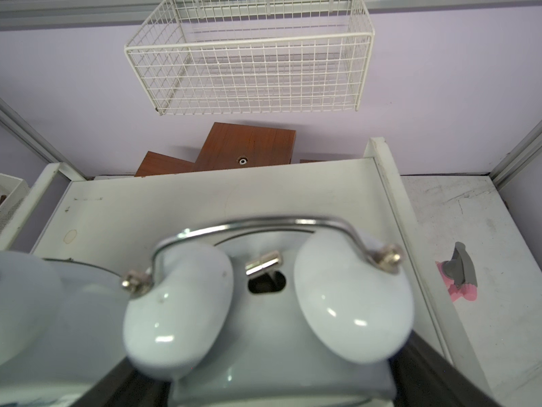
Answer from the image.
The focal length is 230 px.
Prompt: Tell me the distance between the spot at pixel 329,187 and the spot at pixel 105,98.
[1] 13.0 cm
[2] 53.5 cm
[3] 26.4 cm
[4] 6.4 cm
Response: [2]

Prompt: Tell me the distance between the spot at pixel 12,270 and the spot at pixel 117,51.
[1] 47.2 cm
[2] 19.8 cm
[3] 12.8 cm
[4] 30.5 cm
Response: [1]

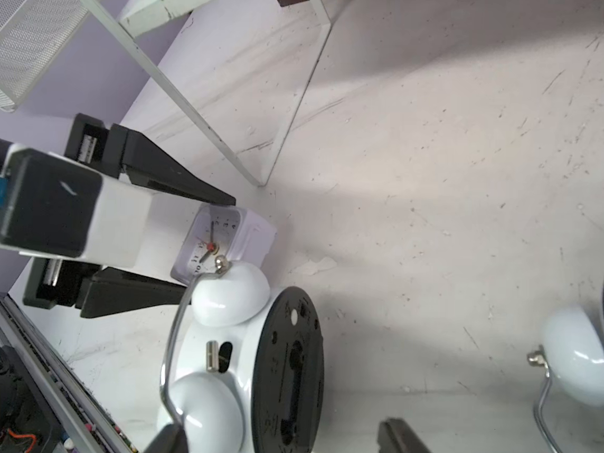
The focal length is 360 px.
Prompt: Tell me the distance between the spot at pixel 601,176 and the spot at pixel 415,195.
[1] 3.7 cm
[2] 9.5 cm
[3] 6.0 cm
[4] 2.3 cm
Response: [2]

Prompt: Tell me the distance between the spot at pixel 280,424 and the spot at pixel 577,147.
[1] 13.3 cm
[2] 21.4 cm
Response: [2]

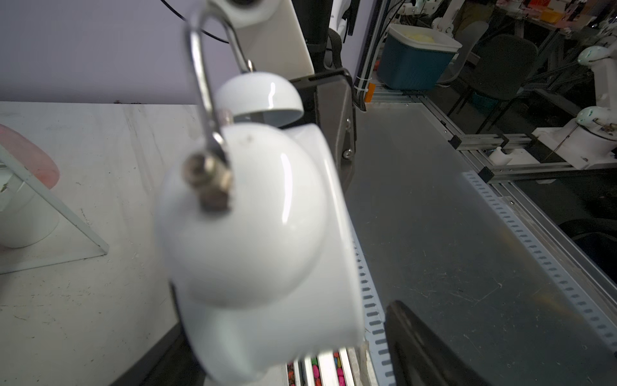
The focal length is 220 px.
Prompt: Tell me the distance between the spot at pixel 97,272 and the spot at pixel 161,370.
[1] 37.2 cm
[2] 20.6 cm
Response: [1]

Prompt: Tell me the distance between the spot at pixel 402,321 and the spot at pixel 105,339.
[1] 20.2 cm
[2] 36.2 cm
Response: [2]

